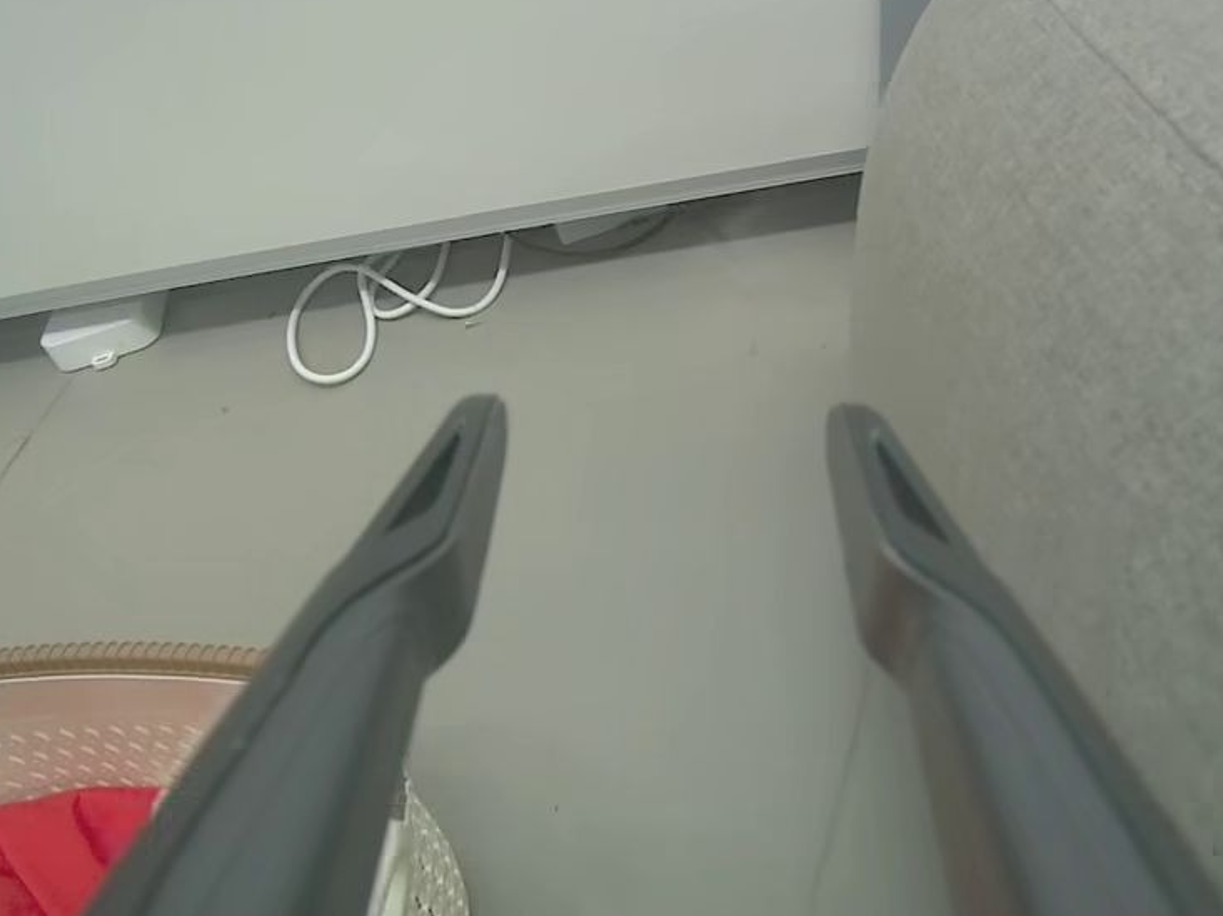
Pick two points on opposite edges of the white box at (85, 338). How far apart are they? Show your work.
Physical span ≈ 9.9 cm
Edges: (43, 347), (161, 324)
Span in pixels = √((161 − 43)² + (347 − 324)²) = 120 px
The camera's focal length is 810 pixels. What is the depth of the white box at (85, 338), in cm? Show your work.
Depth = focal length × physical span ÷ span in pixels = 810 × 9.9 ÷ 120 = 66.8 cm
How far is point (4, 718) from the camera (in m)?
0.349
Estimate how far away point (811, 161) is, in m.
0.634
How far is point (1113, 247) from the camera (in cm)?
15.6
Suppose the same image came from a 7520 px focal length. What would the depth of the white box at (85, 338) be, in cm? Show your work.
Depth = focal length × physical span ÷ span in pixels = 7520 × 9.9 ÷ 120 = 620.4 cm
